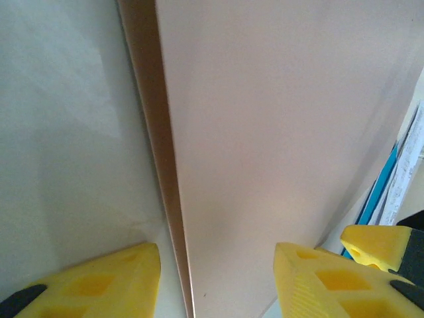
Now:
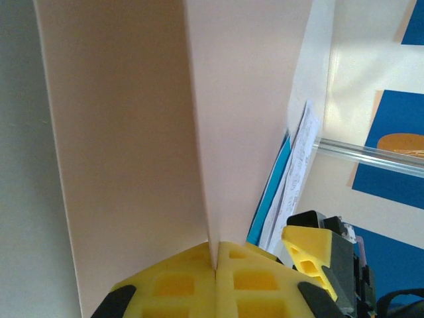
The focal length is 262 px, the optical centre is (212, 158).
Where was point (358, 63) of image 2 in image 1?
out of view
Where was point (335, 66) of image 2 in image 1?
out of view
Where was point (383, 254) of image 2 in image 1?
out of view
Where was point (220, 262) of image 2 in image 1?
on the gripper
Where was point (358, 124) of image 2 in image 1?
out of view
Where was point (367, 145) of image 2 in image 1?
out of view
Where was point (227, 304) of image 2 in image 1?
on the gripper
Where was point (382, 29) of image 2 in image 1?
out of view
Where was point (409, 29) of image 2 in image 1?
out of view
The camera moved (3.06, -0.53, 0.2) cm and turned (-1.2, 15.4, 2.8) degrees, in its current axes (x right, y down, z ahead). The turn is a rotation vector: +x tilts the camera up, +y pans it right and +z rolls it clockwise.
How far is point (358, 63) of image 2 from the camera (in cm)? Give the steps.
Match in image 1: out of view, so can't triangulate
Estimated depth ≈ 59.5 cm
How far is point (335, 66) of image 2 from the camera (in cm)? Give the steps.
Match in image 1: out of view, so can't triangulate
Estimated depth ≈ 62.4 cm
